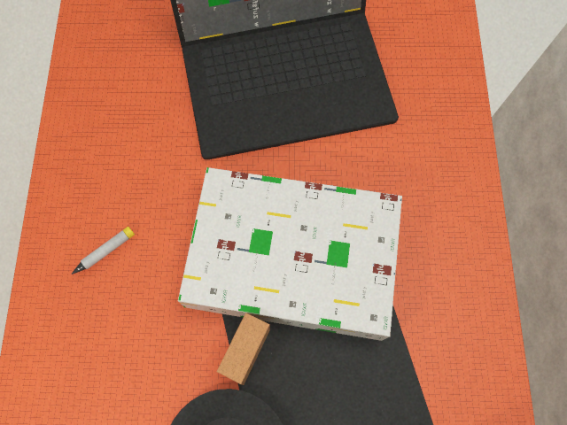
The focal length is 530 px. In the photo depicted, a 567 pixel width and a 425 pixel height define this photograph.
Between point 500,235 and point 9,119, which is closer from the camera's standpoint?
point 500,235

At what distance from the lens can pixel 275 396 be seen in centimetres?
73.4

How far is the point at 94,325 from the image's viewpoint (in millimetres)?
759

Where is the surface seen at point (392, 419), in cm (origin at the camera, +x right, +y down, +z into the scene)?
(14.8, 28.3, 72.9)

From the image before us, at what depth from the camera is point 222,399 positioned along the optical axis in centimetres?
71.8

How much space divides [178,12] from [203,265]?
1.387 ft

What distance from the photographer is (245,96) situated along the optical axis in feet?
2.867

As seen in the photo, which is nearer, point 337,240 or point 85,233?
point 337,240

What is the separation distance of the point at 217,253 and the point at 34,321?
0.295m

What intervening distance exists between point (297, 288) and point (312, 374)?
12.8 cm

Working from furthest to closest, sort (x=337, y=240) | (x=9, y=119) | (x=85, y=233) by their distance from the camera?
1. (x=9, y=119)
2. (x=85, y=233)
3. (x=337, y=240)

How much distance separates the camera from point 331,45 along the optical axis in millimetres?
909

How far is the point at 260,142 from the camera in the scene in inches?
33.38

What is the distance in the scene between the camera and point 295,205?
76.4cm

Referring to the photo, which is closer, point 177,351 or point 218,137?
point 177,351

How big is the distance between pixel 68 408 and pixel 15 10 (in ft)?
6.046

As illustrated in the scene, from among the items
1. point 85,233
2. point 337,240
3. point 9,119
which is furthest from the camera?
point 9,119

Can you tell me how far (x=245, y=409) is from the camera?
28.23 inches

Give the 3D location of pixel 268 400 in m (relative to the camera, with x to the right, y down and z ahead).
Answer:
(-0.020, 0.262, 0.732)

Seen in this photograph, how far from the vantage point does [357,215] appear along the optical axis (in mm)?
761

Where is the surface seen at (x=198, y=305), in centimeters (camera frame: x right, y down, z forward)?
(-11.9, 13.1, 72.9)

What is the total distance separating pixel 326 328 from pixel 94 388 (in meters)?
0.339

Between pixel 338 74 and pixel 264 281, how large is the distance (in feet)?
1.261
